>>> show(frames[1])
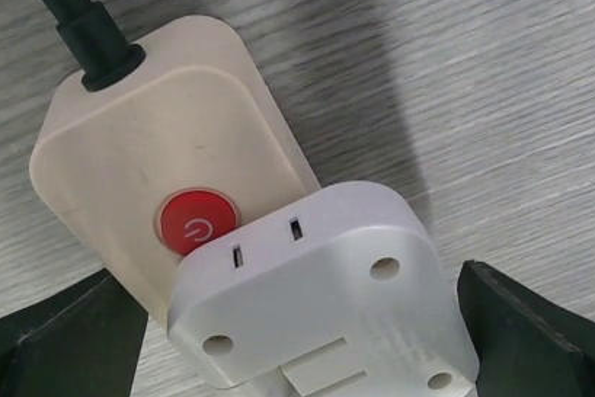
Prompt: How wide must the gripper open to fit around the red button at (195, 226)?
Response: ~1.6 centimetres.

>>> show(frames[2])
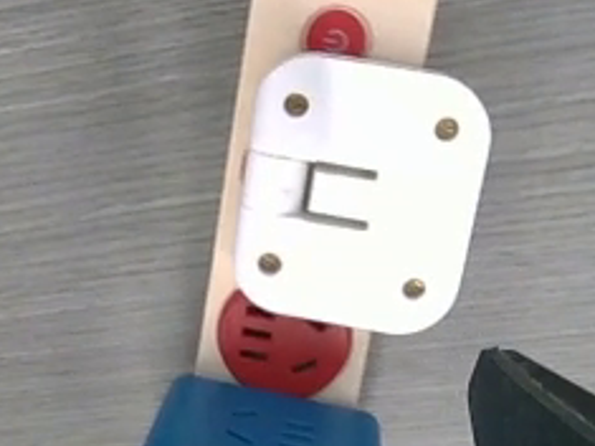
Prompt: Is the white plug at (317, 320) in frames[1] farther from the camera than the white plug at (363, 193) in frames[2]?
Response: No.

